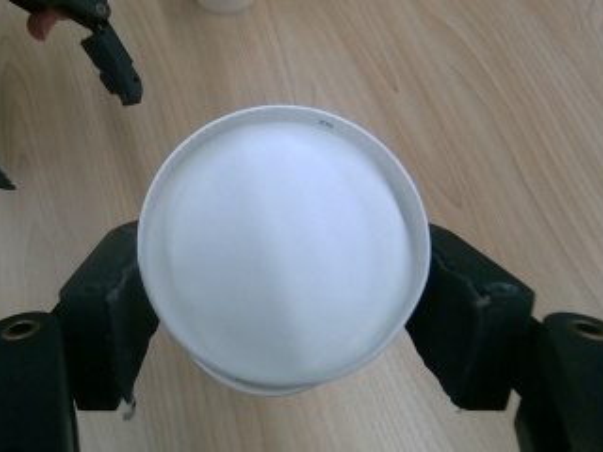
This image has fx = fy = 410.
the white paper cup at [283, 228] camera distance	3 inches
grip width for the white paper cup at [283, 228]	2 inches
